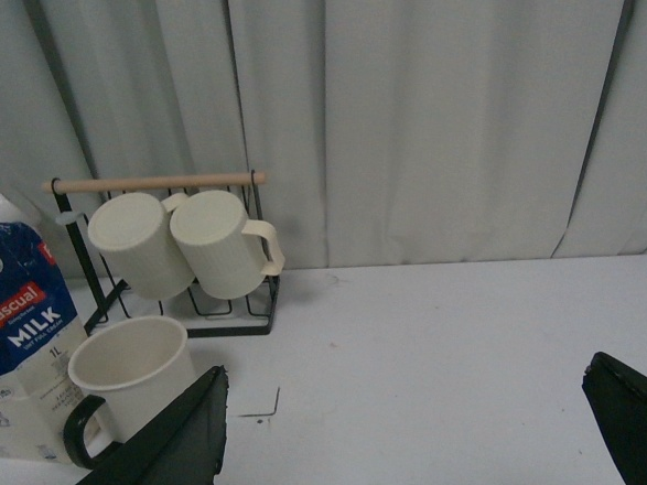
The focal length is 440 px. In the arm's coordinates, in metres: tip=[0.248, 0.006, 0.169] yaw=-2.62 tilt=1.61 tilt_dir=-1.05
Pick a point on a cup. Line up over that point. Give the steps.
Cup: pixel (128, 228)
Spot straight below the gripper: below the image
Offset right in the image ≈ -0.231 m
Offset up in the image ≈ 0.315 m
Image right, in the arm's axes = (cos(yaw), sin(yaw)) = (cos(-2.62), sin(-2.62)) = (-0.867, -0.498)
Image up, in the arm's axes = (-sin(yaw), cos(yaw)) = (0.498, -0.867)
Move = offset right · image right + offset up · image up = -0.231 · (-0.867, -0.498) + 0.315 · (0.498, -0.867) = (0.357, -0.158) m
Goal = tip + move = (0.248, 0.006) + (0.357, -0.158) = (0.605, -0.152) m
Length of the move = √(0.357² + (-0.158)²) = 0.390 m
Lined up before the move (within 0.02 m)? 0.390 ≥ 0.02, so no
